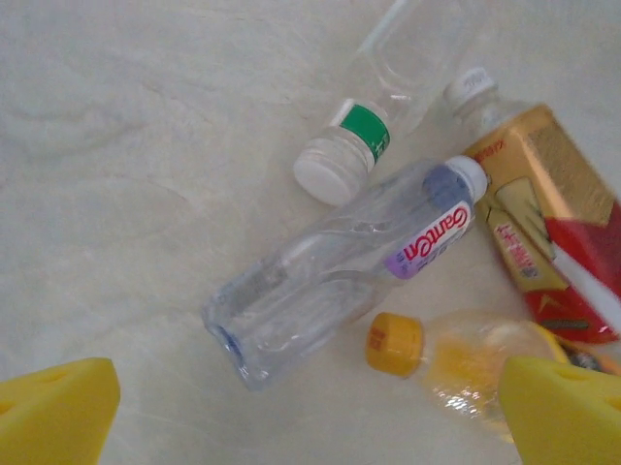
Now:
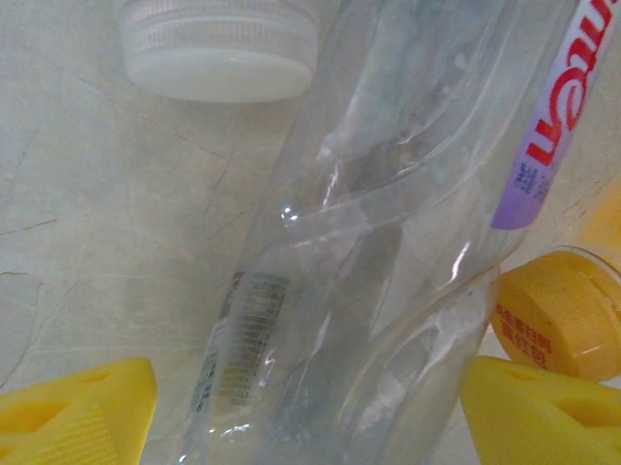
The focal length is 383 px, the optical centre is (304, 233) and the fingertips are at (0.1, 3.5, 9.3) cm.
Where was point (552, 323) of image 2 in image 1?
[388, 332]
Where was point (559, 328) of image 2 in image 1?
[389, 337]
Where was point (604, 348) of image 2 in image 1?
[401, 354]
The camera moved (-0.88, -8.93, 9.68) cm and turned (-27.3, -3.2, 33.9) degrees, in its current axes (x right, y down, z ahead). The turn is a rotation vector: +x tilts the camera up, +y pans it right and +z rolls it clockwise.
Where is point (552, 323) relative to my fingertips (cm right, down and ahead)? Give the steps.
Match in image 1: (388, 332)
Lens distortion: small
Corrected for the turn = (388, 332) rotated by (27.3, 3.2, -33.9) degrees = (400, 83)
Shift in y = 83 - 323 = -240 px
Pixels from centre = 83 - 233 = -150 px
Depth = (focal length × move down - pixels from centre × move ahead) / shift = (383 × (-8.93) - (-150) × 9.68) / (-240) = (-3420.19 - (-1452)) / (-240) = -1968.19 / (-240) = 8.2 cm
Right of the camera = (x - centre x) × depth / focal length = (552 - 304) × 8.2 / 383 = 5.3 cm
Down from the camera = (y - centre y) × depth / focal length = (323 - 233) × 8.2 / 383 = 1.9 cm
From the fingertips = (right, down, depth) - fingertips = (5.3, 1.9, 8.2) - (0.1, 3.5, 9.3) = (5.2, -1.6, -1.1) cm
Between the fingers? no
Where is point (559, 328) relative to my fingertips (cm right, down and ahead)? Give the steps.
Match in image 1: (389, 337)
Lens distortion: small
Corrected for the turn = (389, 337) rotated by (27.3, 3.2, -33.9) degrees = (403, 87)
Shift in y = 87 - 328 = -241 px
Pixels from centre = 87 - 233 = -146 px
Depth = (focal length × move down - pixels from centre × move ahead) / shift = (383 × (-8.93) - (-146) × 9.68) / (-241) = (-3420.19 - (-1413.28)) / (-241) = -2006.91 / (-241) = 8.3 cm
Right of the camera = (x - centre x) × depth / focal length = (559 - 304) × 8.3 / 383 = 5.5 cm
Down from the camera = (y - centre y) × depth / focal length = (328 - 233) × 8.3 / 383 = 2.1 cm
From the fingertips = (right, down, depth) - fingertips = (5.5, 2.1, 8.3) - (0.1, 3.5, 9.3) = (5.4, -1.4, -1.0) cm
Between the fingers? no
